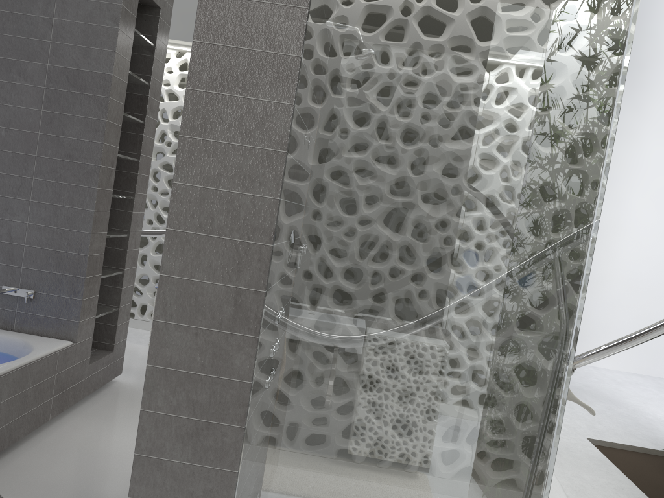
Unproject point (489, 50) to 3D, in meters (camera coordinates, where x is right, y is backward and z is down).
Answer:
(0.43, -1.58, -0.54)

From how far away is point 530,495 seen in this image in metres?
1.63

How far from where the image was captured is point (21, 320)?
3435 mm

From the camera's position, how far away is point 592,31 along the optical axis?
156cm

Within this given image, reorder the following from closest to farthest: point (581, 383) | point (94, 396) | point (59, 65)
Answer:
point (59, 65)
point (94, 396)
point (581, 383)

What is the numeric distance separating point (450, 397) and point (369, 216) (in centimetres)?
56

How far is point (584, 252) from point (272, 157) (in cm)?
91

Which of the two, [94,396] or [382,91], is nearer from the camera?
[382,91]

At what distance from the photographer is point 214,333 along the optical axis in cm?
165

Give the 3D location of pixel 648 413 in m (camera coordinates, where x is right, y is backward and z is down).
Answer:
(3.45, -6.28, 1.80)

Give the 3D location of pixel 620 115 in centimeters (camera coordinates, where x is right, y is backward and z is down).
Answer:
(416, -828, -193)

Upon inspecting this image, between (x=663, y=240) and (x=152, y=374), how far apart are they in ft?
28.1

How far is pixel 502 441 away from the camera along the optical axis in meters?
1.63

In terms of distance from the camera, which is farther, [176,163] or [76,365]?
[76,365]

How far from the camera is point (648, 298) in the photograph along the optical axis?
8.40 meters

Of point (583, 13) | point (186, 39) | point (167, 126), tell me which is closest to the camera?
point (583, 13)

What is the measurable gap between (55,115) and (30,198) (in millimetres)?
511

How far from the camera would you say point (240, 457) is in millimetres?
1670

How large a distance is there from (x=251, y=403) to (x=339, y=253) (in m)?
0.50

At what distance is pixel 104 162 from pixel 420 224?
2.44 m

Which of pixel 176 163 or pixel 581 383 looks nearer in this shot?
pixel 176 163

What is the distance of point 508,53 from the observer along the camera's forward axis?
1.58m

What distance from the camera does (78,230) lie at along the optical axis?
339 cm
